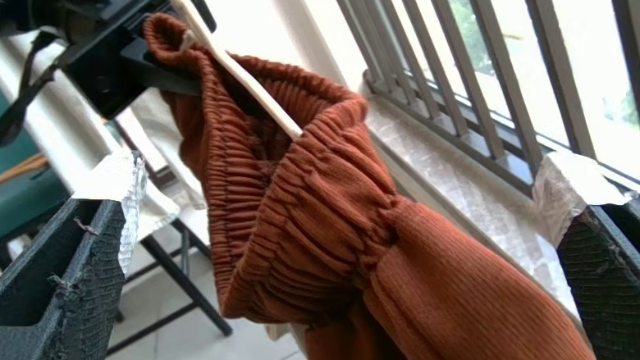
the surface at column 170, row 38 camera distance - 30 cm.
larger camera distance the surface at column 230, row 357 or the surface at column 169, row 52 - The surface at column 230, row 357.
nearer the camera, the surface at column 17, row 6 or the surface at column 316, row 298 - The surface at column 316, row 298.
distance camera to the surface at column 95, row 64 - 31 cm.
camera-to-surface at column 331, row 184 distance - 21 cm.
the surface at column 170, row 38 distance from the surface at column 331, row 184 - 15 cm.
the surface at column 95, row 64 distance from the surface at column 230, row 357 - 121 cm.
